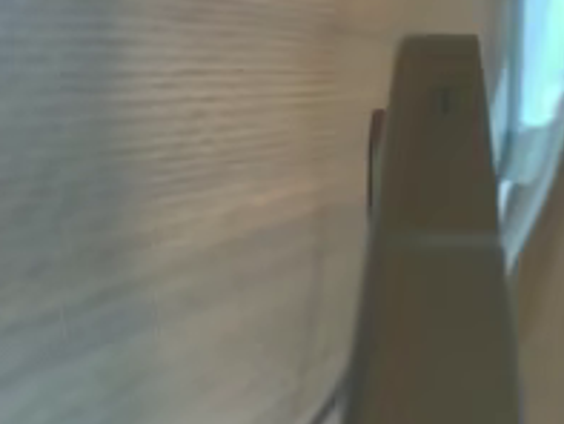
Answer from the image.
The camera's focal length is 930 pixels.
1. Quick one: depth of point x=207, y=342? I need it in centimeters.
Close to 25.1cm.
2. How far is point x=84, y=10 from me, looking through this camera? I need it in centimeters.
Estimated at 16.7cm.
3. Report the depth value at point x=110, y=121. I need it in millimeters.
Its depth is about 183mm.
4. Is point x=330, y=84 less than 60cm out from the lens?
Yes
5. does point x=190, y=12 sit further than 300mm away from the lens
No
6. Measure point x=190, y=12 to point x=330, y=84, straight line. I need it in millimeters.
roughly 80mm
